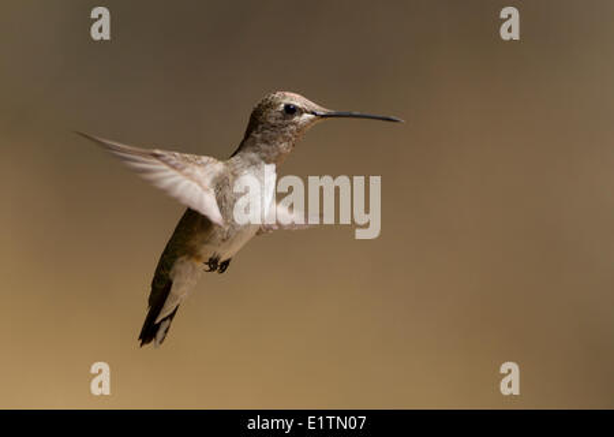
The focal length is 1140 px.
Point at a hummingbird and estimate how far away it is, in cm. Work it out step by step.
Pixel: (217, 198)
Edge pixels: (141, 346), (299, 97)
Apparent size = √((299 − 141)² + (346 − 97)²) = 295 px
True size ≈ 6.3 cm
Depth = focal length × true size / apparent size = 1140 × 6.3 / 295 = 24.3 cm
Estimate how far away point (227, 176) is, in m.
0.245
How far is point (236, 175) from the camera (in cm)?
24.5
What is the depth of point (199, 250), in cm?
25.3
